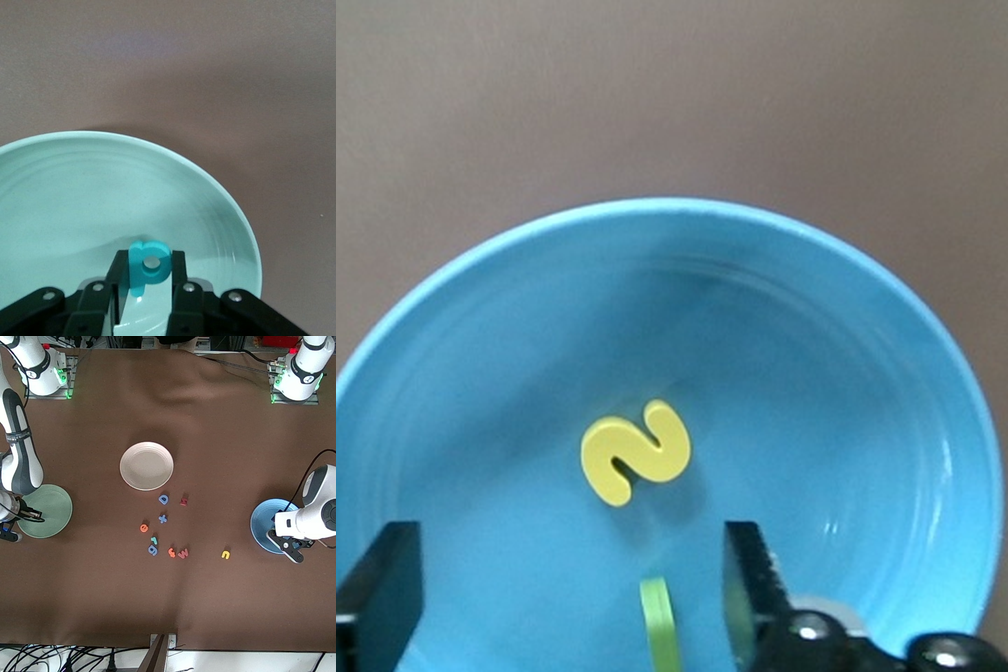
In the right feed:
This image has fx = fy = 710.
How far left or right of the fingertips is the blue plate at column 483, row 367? left by 27 millimetres
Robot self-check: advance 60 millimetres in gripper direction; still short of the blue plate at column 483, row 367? no
